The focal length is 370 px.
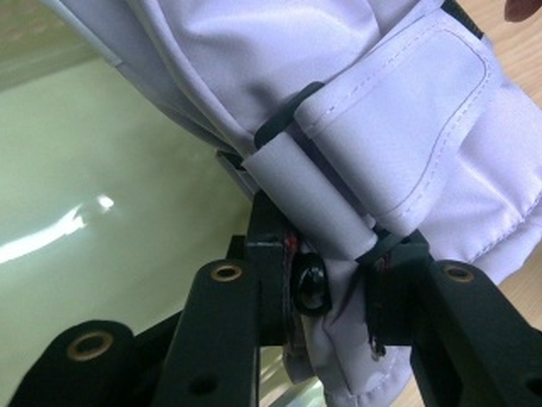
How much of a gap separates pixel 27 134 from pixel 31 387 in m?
0.25

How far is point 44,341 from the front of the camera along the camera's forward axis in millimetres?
215

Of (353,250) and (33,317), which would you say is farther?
(33,317)

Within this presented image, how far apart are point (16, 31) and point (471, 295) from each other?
0.31 meters

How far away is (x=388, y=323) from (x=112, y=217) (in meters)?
0.21

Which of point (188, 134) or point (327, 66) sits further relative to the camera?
point (188, 134)

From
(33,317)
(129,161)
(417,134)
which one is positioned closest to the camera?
(417,134)

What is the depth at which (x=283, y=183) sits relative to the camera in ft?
0.25

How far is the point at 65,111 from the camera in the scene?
10.18 inches

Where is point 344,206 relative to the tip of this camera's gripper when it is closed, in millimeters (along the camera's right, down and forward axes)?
(1, -7, -37)

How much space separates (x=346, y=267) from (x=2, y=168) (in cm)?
24.8

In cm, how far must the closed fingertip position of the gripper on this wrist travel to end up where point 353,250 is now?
3.6

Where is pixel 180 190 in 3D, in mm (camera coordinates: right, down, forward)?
(-63, -9, 258)

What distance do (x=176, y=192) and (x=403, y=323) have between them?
20.5 centimetres

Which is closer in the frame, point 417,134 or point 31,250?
point 417,134

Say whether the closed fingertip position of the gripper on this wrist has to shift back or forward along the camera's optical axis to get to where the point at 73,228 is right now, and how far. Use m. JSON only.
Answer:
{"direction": "forward", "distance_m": 0.124}

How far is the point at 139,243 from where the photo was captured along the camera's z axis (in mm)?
242

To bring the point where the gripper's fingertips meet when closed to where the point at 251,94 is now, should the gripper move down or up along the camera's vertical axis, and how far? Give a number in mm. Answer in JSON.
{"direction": "up", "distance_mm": 31}

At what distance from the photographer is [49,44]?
267mm

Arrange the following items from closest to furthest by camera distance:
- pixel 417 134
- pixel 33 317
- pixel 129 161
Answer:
pixel 417 134 < pixel 33 317 < pixel 129 161

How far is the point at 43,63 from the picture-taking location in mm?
264

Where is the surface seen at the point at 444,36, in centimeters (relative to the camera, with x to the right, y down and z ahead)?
(3.7, -3.6, 7.7)

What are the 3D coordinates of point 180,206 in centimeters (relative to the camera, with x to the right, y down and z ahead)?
(-6.2, 0.2, 25.5)

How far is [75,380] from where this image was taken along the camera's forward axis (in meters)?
0.05

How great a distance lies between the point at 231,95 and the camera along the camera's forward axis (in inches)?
3.11

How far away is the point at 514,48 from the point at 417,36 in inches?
15.90

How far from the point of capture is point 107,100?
0.875 feet
